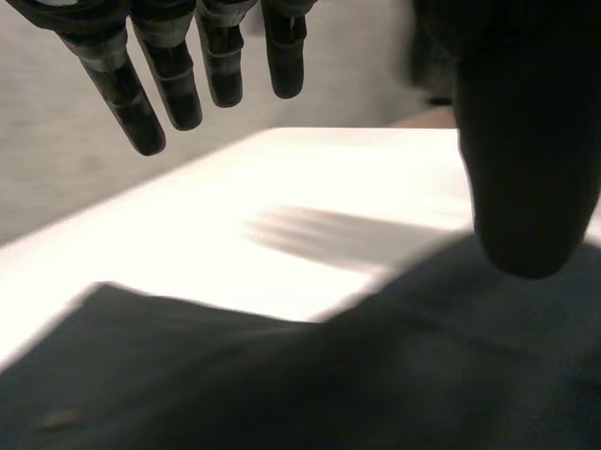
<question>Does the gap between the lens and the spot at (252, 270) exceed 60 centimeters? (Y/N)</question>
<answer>N.</answer>
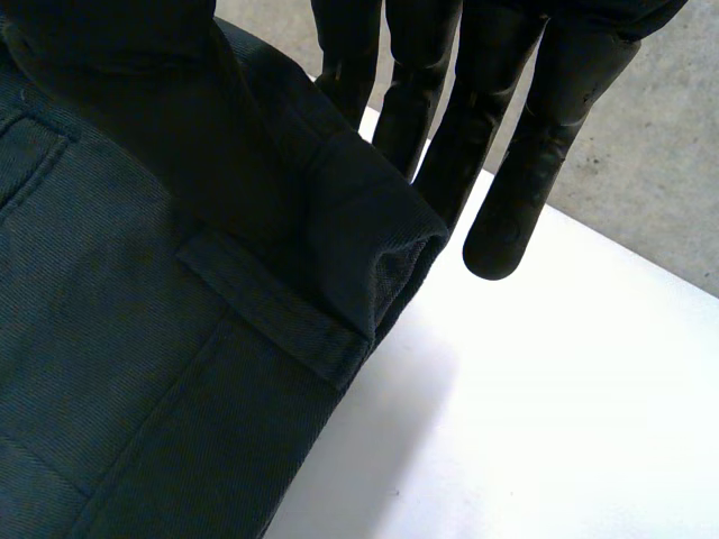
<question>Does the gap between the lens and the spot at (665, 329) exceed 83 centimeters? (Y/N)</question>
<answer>N.</answer>
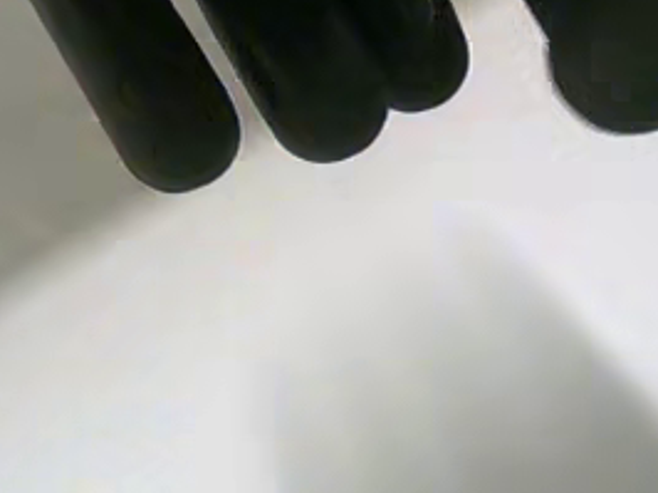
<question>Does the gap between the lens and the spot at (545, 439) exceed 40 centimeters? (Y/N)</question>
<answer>N.</answer>
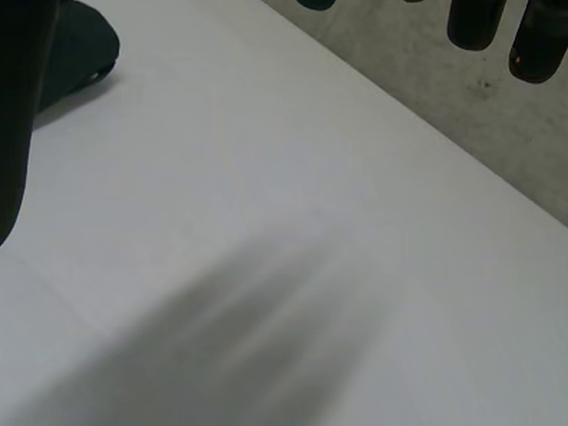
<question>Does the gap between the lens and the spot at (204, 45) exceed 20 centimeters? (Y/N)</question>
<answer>Y.</answer>
